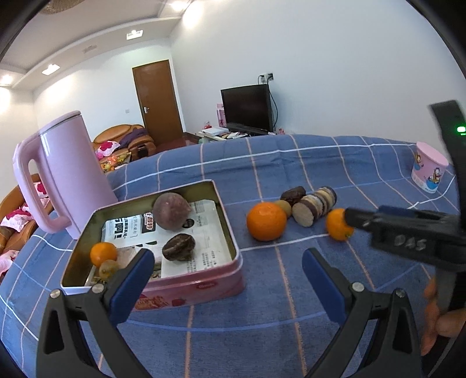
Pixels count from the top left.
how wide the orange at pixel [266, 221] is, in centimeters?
4.5

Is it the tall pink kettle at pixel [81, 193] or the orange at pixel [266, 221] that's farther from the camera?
tall pink kettle

